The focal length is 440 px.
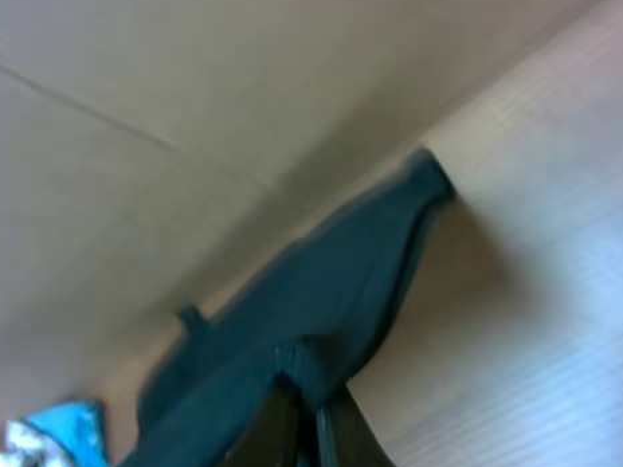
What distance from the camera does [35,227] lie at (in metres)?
0.408

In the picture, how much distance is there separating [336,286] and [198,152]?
0.743ft

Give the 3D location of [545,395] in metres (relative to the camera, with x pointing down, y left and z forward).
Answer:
(0.140, -0.203, 0.379)

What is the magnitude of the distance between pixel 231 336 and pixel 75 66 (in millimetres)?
412

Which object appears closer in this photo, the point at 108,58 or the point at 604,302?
the point at 108,58

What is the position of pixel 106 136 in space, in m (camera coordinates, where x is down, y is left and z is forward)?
(-0.079, 0.167, 0.351)

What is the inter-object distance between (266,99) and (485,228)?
24.5 centimetres

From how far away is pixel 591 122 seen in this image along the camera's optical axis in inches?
15.42

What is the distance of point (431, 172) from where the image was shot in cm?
47.3

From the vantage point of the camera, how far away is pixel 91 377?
76.6cm

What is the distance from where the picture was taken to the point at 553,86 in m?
0.416

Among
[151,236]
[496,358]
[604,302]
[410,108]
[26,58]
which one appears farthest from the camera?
[151,236]

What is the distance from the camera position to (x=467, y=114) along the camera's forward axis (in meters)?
0.463

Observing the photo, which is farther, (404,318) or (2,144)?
(404,318)

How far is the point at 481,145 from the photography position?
45.0cm

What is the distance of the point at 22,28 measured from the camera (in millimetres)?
263

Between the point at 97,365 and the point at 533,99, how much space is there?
0.744 m

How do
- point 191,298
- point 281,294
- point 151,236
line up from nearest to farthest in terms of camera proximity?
point 151,236
point 281,294
point 191,298

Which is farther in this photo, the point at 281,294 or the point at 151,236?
the point at 281,294

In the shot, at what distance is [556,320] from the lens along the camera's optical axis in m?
0.383

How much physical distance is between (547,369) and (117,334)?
57.2 centimetres

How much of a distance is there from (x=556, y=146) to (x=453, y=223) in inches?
4.64

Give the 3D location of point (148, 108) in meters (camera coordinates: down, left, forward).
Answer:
(-0.100, 0.129, 0.342)
